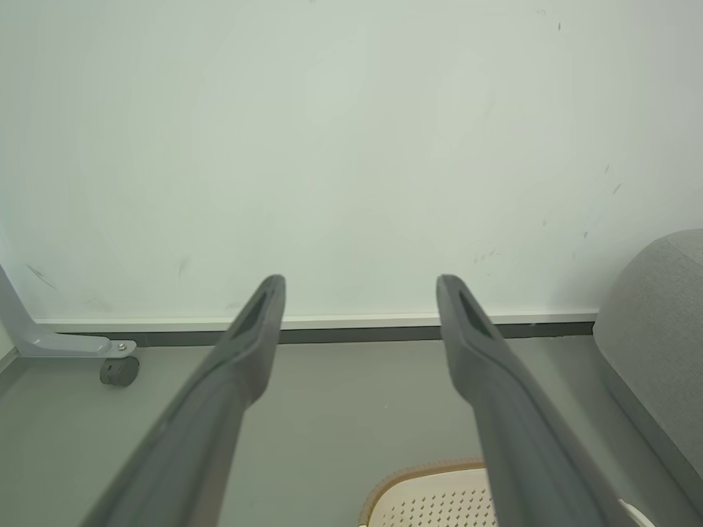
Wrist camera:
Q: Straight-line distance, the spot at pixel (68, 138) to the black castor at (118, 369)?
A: 39.0 centimeters.
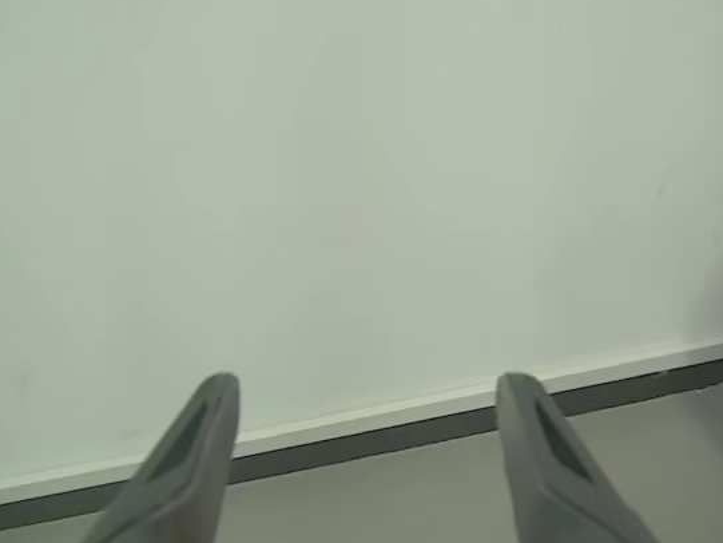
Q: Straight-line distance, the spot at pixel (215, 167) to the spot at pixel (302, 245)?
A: 10.8 centimeters.
